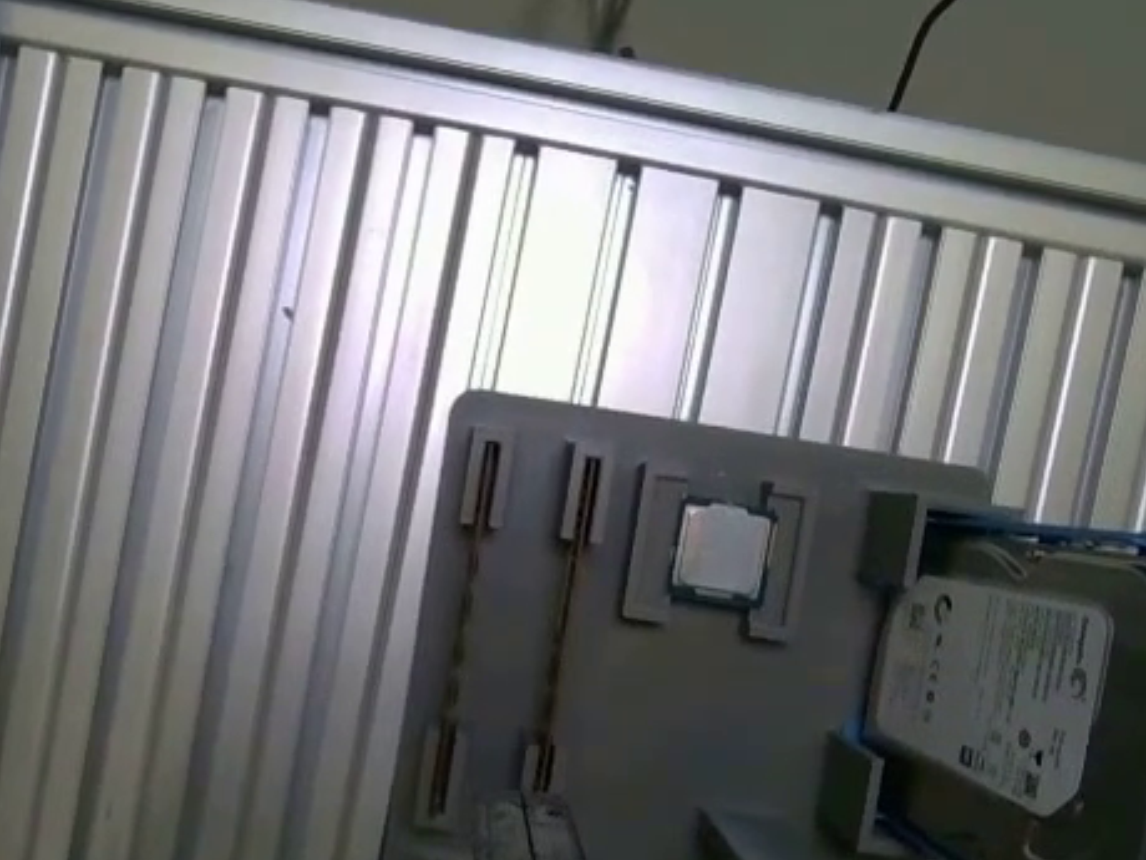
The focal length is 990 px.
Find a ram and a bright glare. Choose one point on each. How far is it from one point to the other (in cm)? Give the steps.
Ram: pixel (556, 644), depth ~ 36.4 cm
Bright glare: pixel (546, 258), depth ~ 37.2 cm
Difference across the image ~ 14.5 cm
Depth difference = 37.2 - 36.4 = 0.8 cm
Straight-line distance = sqrt(difference across the image**2 + depth difference**2) = sqrt(14.5**2 + 0.8**2) = 14.5 cm
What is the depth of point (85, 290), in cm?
37.1
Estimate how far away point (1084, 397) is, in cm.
37.5
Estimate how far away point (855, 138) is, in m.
0.37
